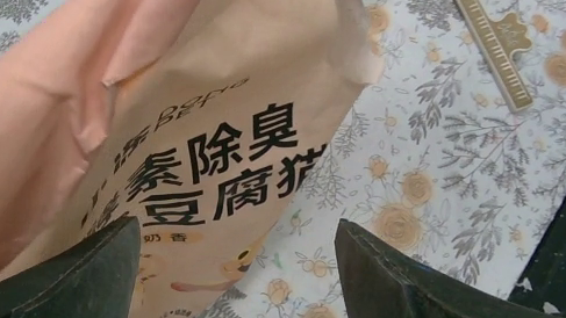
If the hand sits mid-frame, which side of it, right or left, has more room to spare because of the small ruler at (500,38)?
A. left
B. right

A

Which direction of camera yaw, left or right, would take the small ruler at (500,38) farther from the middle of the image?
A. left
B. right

A

